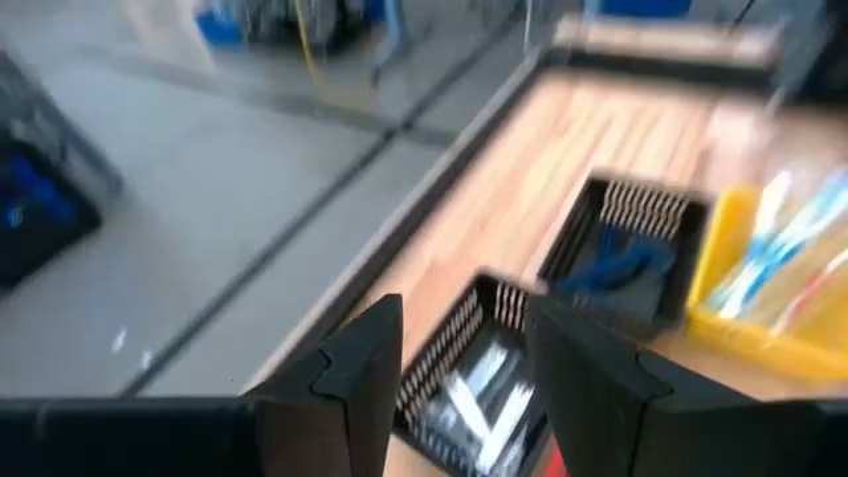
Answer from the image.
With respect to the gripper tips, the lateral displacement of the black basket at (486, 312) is 1.7 in right.
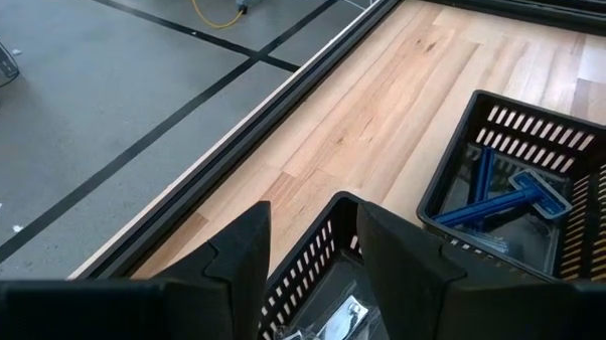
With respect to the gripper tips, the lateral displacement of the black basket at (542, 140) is 8.2 in right.
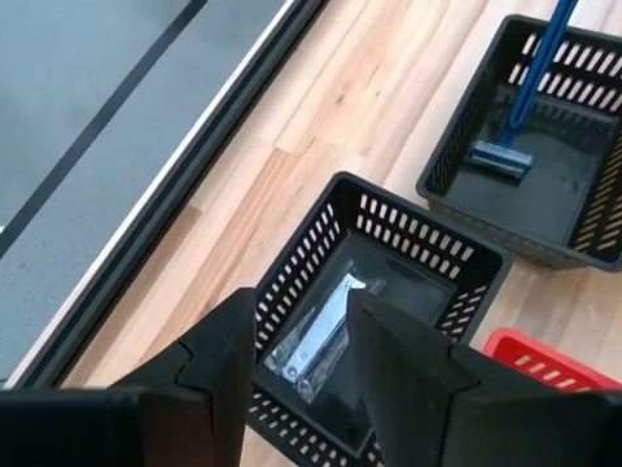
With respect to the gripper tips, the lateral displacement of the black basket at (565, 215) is 7.6 in right.
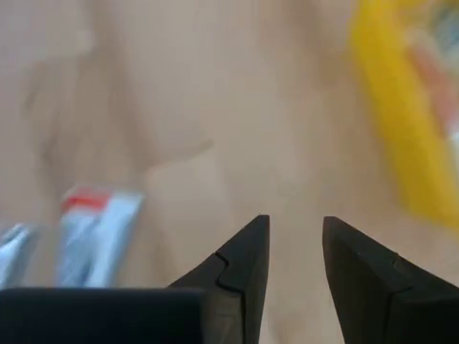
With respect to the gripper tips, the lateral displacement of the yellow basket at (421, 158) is 2.5 in right.
